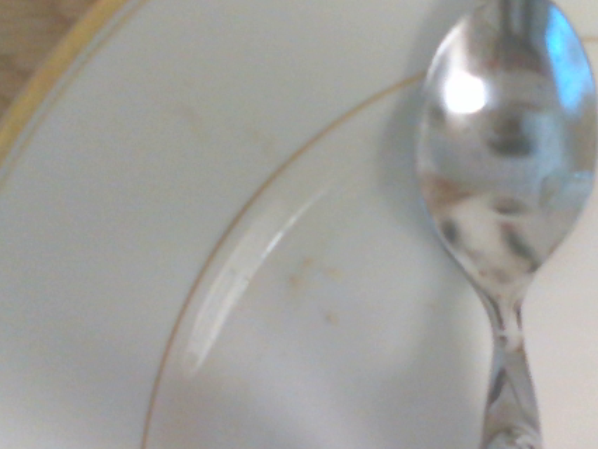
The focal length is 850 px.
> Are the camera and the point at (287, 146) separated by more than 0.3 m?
no
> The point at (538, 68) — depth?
0.160 m.
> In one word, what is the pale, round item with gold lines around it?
Plate
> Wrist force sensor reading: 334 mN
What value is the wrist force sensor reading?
The wrist force sensor reads 334 mN.
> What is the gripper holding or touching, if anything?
Nothing that can be seen
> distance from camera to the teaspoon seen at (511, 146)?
0.160 m.
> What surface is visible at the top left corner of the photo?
It is a brown surface that looks like wood.
